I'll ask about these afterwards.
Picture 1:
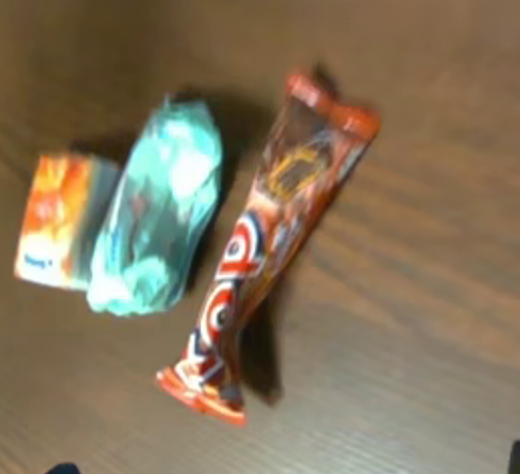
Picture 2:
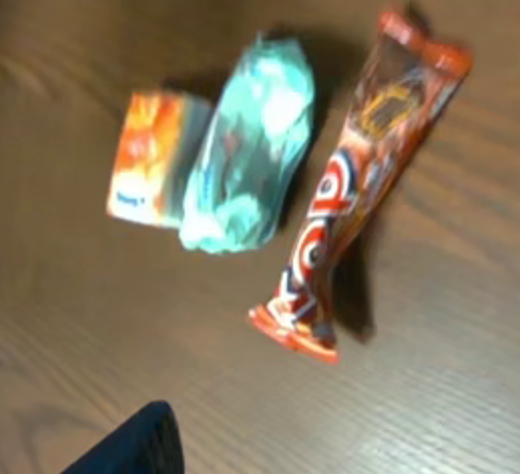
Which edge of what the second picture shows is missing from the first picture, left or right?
left

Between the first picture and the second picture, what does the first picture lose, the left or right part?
left

